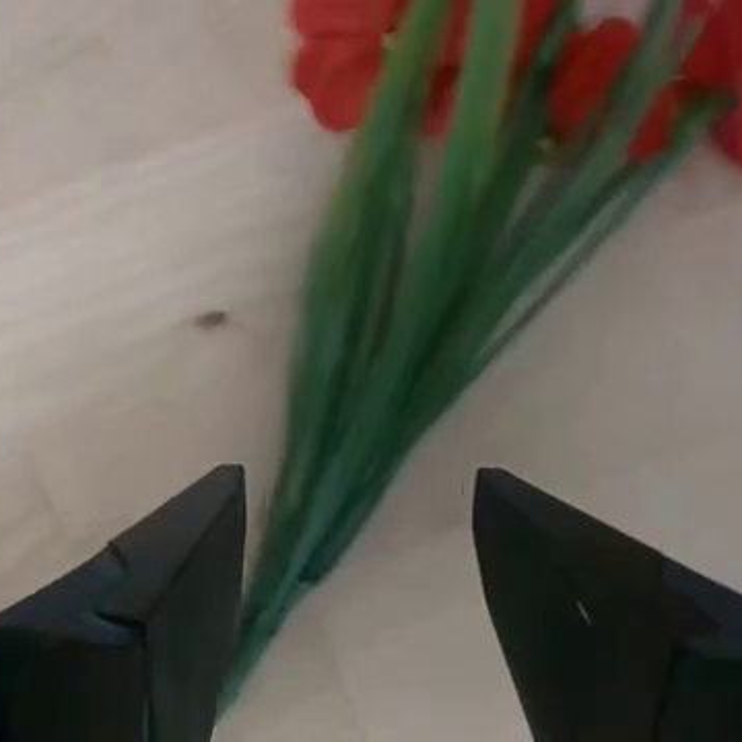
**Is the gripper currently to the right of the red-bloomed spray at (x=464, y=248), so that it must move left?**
No

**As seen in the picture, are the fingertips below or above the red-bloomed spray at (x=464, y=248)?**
Below

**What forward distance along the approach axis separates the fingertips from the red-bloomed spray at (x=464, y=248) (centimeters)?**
3

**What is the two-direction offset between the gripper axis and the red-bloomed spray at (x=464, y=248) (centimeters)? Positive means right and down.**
2, -3

